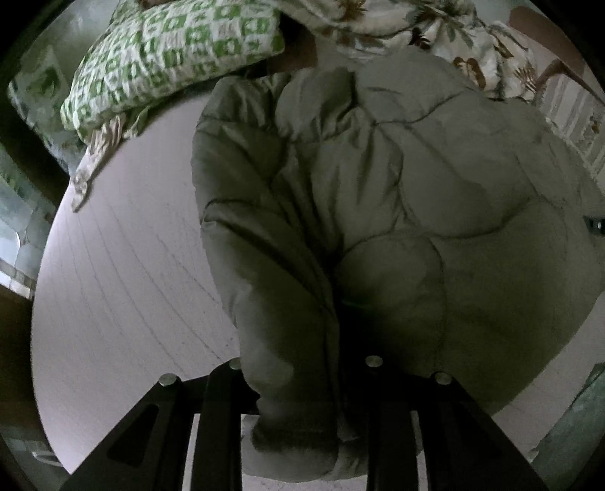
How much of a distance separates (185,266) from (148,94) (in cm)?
37.6

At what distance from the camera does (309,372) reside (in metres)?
0.079

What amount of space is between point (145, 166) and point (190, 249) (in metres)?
0.205

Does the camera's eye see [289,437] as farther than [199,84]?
No

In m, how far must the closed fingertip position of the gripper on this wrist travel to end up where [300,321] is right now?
0.043

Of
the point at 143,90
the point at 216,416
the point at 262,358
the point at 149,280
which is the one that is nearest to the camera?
the point at 216,416

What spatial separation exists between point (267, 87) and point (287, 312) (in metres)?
0.206

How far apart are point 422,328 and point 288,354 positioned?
0.254 feet

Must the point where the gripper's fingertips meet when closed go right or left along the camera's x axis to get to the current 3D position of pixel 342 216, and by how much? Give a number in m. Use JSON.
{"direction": "right", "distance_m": 0.027}

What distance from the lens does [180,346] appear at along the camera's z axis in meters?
0.193

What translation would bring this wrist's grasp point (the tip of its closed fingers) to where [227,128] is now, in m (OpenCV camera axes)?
(-0.054, -0.130, 0.013)

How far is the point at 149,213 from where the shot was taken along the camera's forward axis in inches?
10.11

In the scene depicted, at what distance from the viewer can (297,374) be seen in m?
0.076

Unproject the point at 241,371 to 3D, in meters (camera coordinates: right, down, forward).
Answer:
(-0.023, 0.042, 0.079)

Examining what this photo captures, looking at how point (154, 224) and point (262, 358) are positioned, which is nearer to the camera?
point (262, 358)

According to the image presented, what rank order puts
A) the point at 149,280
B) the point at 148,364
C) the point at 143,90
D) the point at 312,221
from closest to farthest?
the point at 312,221, the point at 148,364, the point at 149,280, the point at 143,90

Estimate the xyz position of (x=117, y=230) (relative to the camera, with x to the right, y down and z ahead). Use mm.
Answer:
(-260, -41, 252)

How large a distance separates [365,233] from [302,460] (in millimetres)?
129

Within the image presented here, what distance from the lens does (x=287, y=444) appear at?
6.4 cm

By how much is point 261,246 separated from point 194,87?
20.16 inches

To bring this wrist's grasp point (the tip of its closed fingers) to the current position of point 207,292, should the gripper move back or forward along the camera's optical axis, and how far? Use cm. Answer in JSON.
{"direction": "forward", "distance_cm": 8.2}

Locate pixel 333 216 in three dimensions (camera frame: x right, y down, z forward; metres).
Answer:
(0.021, -0.029, 0.155)

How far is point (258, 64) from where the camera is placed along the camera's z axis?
37.8 cm

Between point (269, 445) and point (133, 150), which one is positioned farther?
point (133, 150)

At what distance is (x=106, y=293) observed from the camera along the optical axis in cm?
21.7

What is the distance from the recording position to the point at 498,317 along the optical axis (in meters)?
0.104

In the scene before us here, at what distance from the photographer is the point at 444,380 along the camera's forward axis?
66mm
